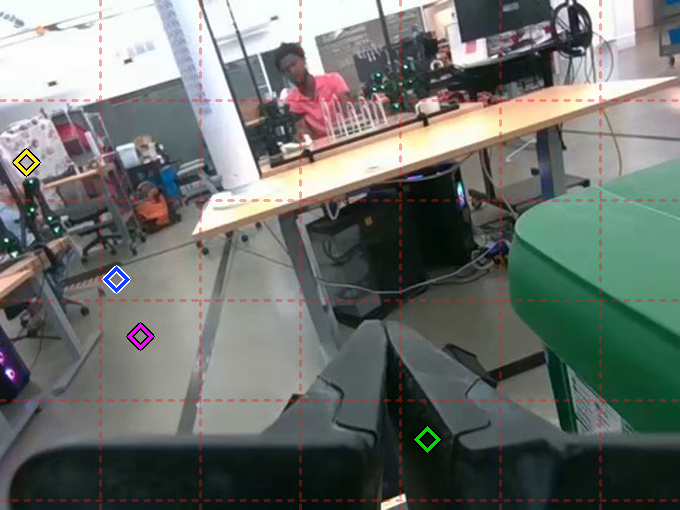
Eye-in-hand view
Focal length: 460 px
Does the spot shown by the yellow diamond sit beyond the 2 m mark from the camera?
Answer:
yes
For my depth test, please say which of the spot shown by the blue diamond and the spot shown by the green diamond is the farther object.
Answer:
the spot shown by the blue diamond
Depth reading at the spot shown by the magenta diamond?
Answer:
roughly 2.82 m
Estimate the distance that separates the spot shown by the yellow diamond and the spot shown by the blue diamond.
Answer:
roughly 1.32 m
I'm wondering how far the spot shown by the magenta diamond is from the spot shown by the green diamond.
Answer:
roughly 3.05 m
